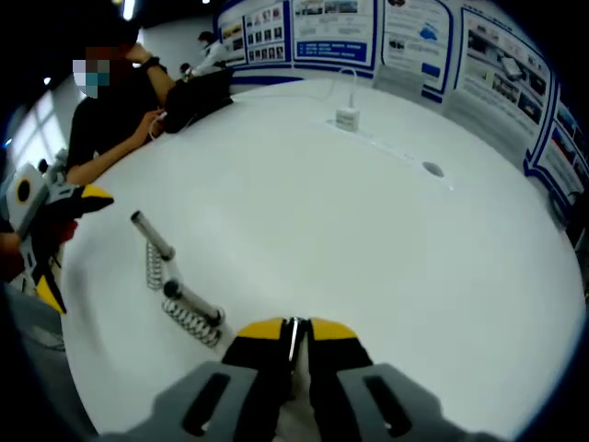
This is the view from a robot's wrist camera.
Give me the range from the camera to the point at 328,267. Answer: about 14.8 cm
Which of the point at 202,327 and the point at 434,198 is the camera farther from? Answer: the point at 434,198
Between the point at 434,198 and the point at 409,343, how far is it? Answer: about 17.8 cm
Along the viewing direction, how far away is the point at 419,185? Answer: about 21.4 cm
